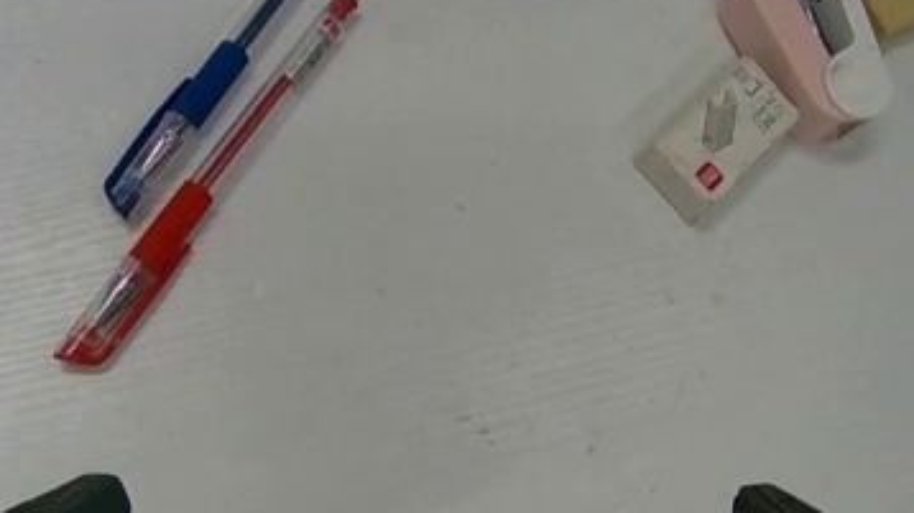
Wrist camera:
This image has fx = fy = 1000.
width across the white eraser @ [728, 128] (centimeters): 2.8
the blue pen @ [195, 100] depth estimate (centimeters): 30.2
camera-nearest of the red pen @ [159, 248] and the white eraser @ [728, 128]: red pen
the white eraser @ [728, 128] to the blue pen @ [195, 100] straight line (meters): 0.174
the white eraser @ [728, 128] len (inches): 2.2
